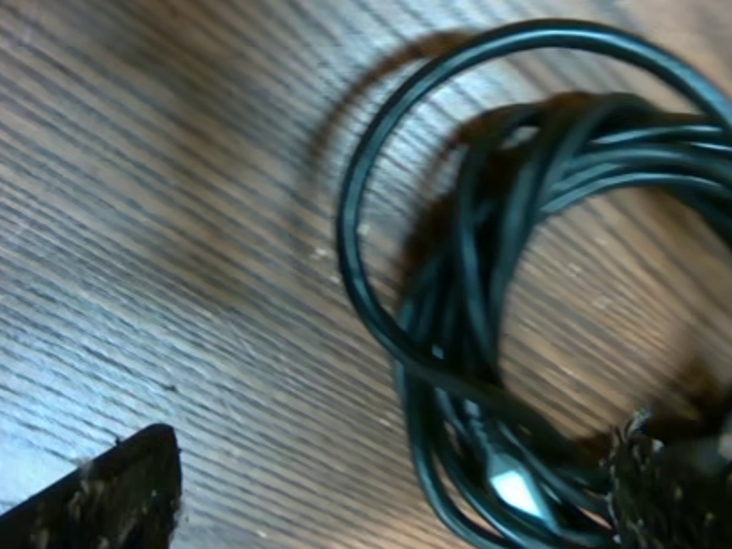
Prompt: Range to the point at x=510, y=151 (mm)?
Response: 123 millimetres

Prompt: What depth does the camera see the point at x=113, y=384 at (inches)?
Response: 5.1 inches

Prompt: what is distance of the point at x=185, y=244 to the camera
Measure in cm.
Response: 12.2 centimetres

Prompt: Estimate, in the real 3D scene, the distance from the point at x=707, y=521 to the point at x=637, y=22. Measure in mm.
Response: 104 millimetres

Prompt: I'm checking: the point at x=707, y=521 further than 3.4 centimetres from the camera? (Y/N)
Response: Y

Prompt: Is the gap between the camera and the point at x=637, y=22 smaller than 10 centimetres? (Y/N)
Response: N

